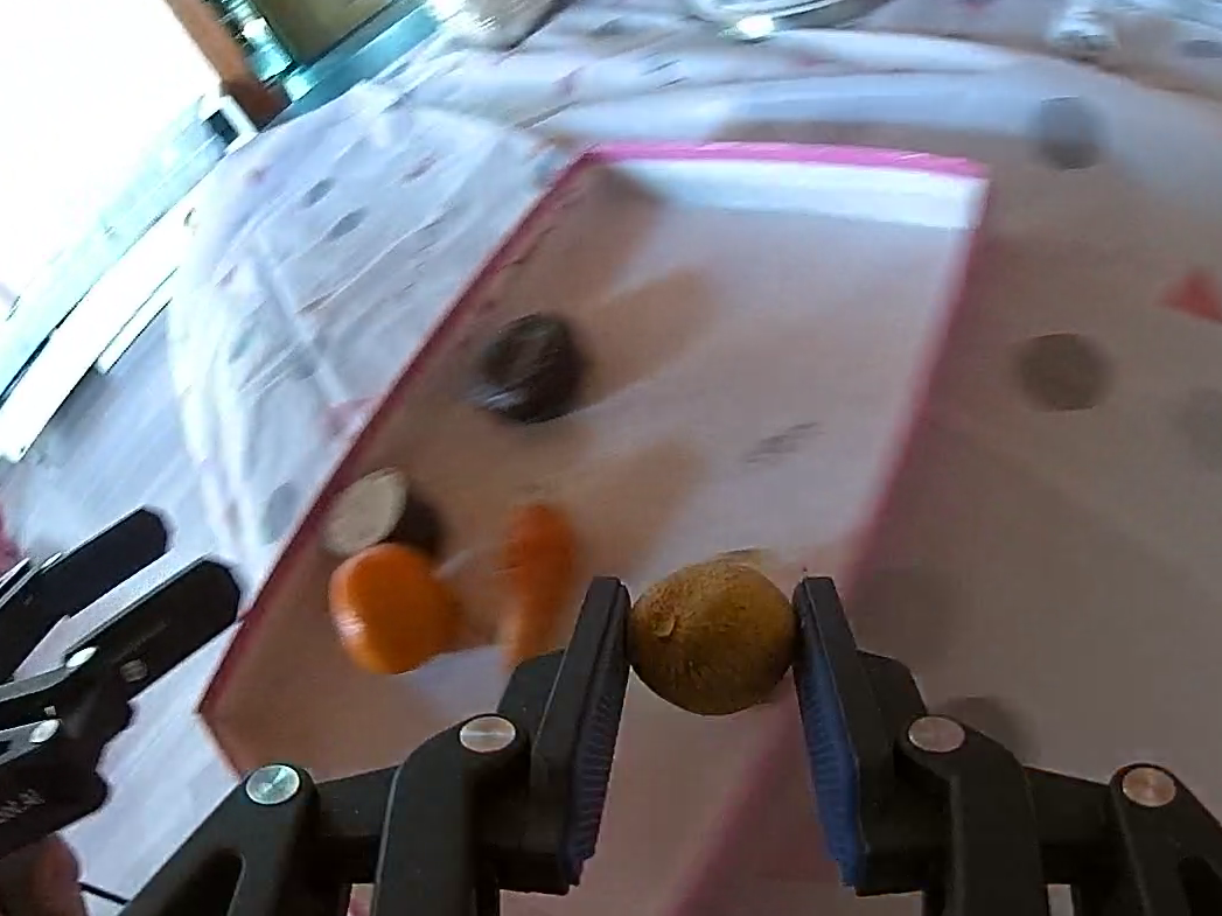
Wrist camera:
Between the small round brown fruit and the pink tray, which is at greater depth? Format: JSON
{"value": "pink tray"}

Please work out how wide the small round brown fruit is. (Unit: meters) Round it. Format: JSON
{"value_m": 0.03}

